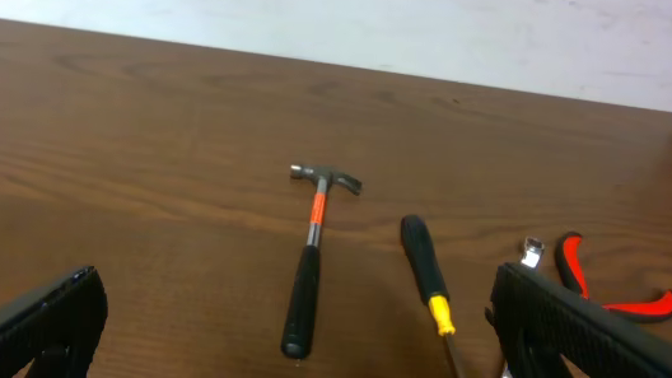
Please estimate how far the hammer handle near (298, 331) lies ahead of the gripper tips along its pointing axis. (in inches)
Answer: That'd be 4.3 in.
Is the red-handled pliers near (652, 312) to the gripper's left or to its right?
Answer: Confirmed: right.
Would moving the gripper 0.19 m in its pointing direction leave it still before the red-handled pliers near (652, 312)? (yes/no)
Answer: No
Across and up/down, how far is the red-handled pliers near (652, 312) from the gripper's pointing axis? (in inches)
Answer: Shift 10.0 in right and 6.1 in down.
